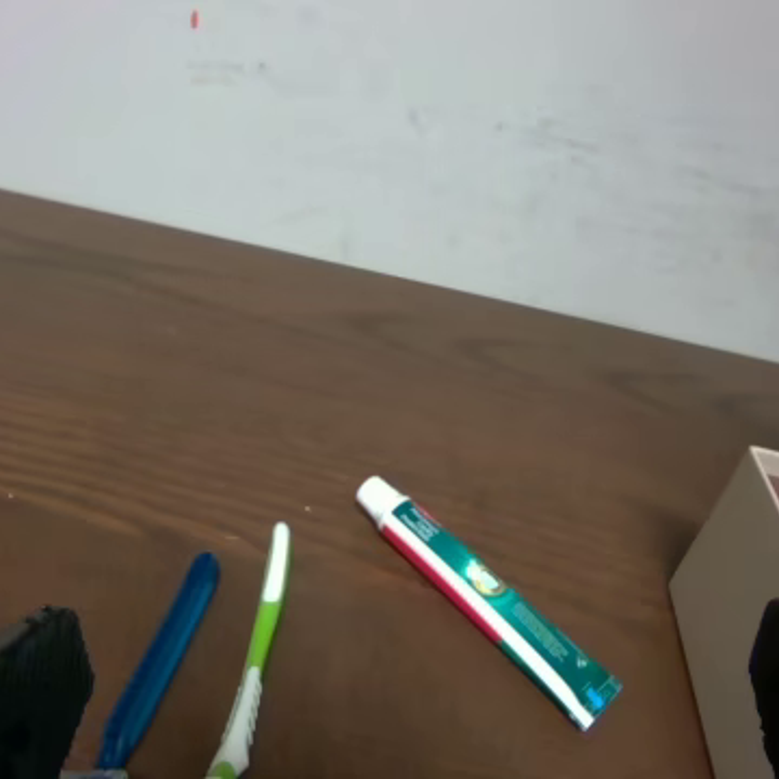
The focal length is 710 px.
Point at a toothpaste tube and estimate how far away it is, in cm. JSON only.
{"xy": [568, 674], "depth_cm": 28.6}
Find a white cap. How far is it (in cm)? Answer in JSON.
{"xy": [377, 496], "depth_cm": 34.2}
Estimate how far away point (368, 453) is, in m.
0.399
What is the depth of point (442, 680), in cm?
28.4
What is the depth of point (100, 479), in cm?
33.8
